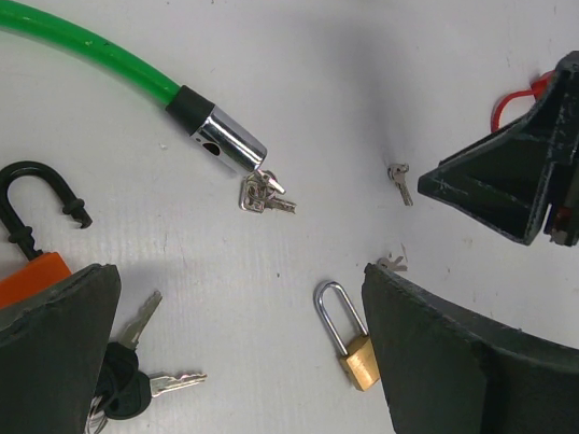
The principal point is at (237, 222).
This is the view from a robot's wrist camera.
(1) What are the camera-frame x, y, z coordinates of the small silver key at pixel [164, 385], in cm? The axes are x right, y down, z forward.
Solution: (-3.7, 8.2, 21.3)
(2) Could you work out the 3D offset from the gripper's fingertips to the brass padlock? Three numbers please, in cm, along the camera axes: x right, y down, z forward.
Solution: (7.8, 6.9, 12.2)
